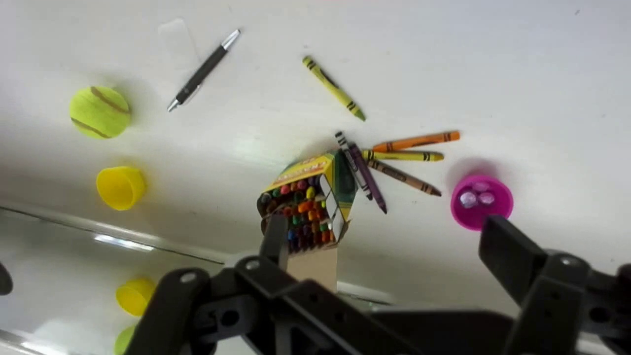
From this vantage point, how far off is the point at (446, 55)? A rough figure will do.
354 mm

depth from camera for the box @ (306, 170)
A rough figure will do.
368 mm

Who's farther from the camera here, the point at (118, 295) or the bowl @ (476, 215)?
The point at (118, 295)

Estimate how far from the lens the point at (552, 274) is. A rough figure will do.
106 mm

